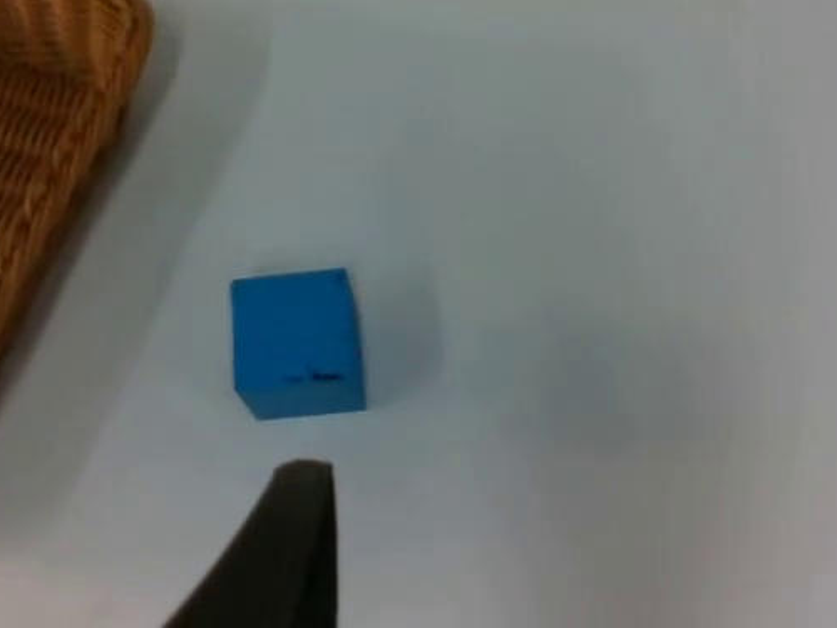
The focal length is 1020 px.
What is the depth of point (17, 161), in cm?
51.0
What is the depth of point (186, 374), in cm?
46.4
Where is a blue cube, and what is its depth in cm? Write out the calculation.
Location: (297, 335)
Edge pixels: (289, 275), (302, 413)
Size in the image = sqrt((302 - 289)^2 + (413 - 275)^2) = 139 px
True size ≈ 6.0 cm
Depth = focal length * true size / size in the image = 1020 * 6.0 / 139 = 44.0 cm
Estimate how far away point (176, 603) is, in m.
0.421
